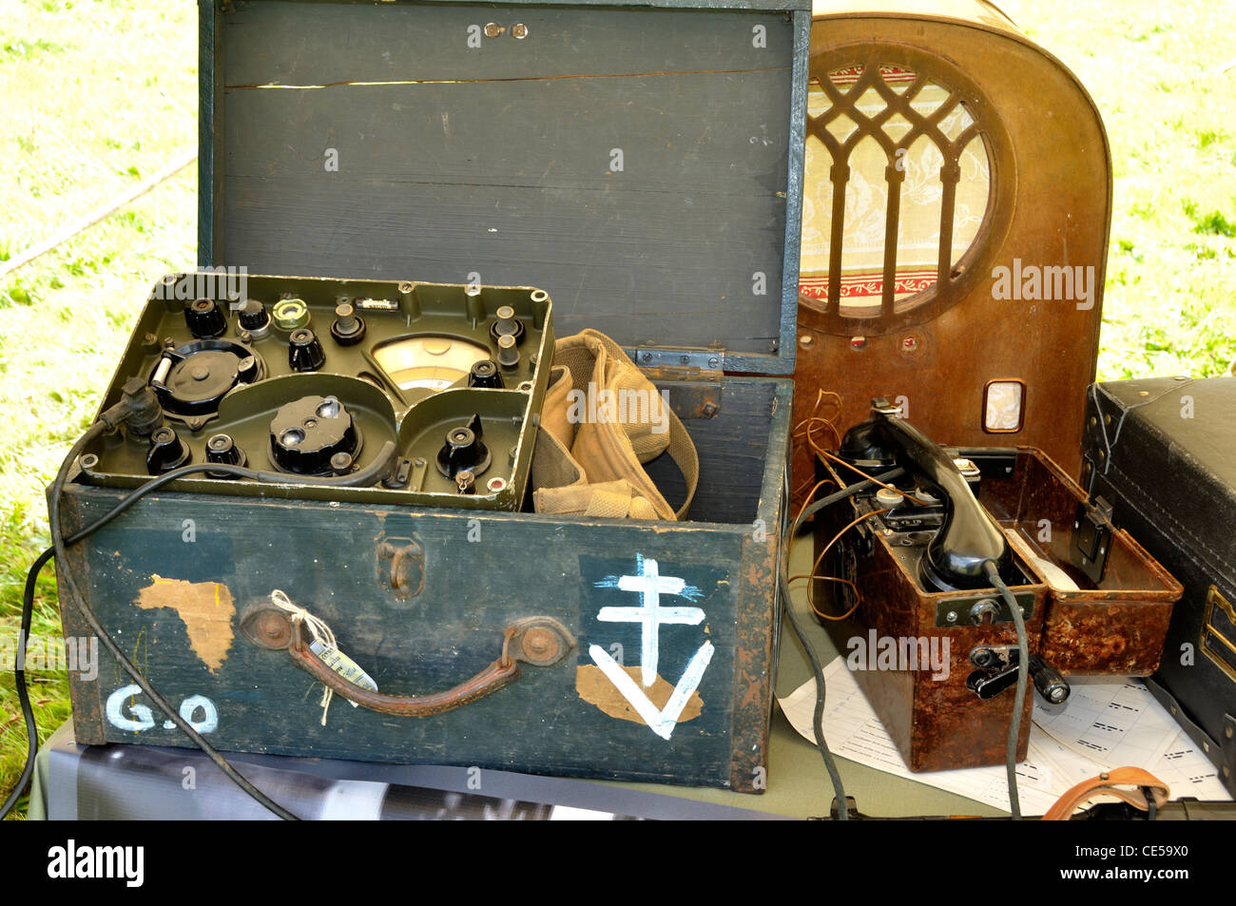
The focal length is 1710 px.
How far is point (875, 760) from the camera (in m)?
1.26
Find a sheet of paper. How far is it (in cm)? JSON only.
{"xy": [885, 757], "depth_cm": 125.9}
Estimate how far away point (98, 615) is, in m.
1.19
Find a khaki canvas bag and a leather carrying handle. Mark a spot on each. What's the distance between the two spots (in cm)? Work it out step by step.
Khaki canvas bag: at (606, 436), depth ~ 131.7 cm
Leather carrying handle: at (478, 686), depth ~ 115.4 cm
Offset in the image plane ~ 19.0 cm
Depth offset = 131.7 - 115.4 = 16.3 cm
Total distance = sqrt(offset in the image plane**2 + depth offset**2) = sqrt(19.0**2 + 16.3**2) = 25.0 cm
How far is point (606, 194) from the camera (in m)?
1.47
